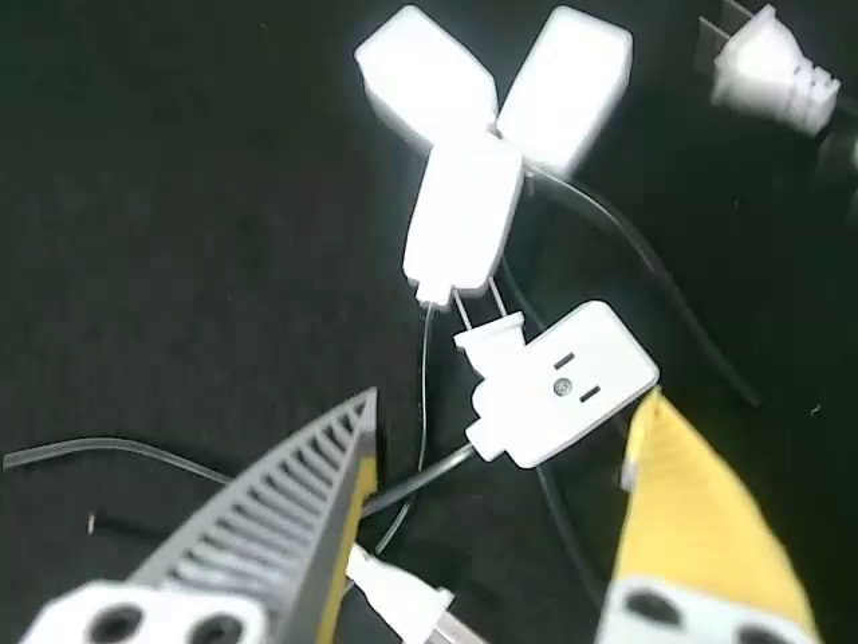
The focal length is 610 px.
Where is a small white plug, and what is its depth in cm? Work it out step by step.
Pixel: (412, 607)
Opposite edges: (380, 617), (404, 570)
Size in the image = sqrt((404 - 380)^2 + (617 - 570)^2) = 53 px
Physical size: about 1.6 cm
Distance = focal length * physical size / size in the image = 610 * 1.6 / 53 = 18.4 cm
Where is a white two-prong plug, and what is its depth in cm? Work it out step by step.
Pixel: (550, 389)
Opposite edges: (477, 412), (623, 323)
Size in the image = sqrt((623 - 477)^2 + (412 - 323)^2) = 171 px
Physical size: about 5.3 cm
Distance = focal length * physical size / size in the image = 610 * 5.3 / 171 = 18.9 cm
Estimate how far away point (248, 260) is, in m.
0.24
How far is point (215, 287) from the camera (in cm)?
23.4
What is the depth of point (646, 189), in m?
0.23
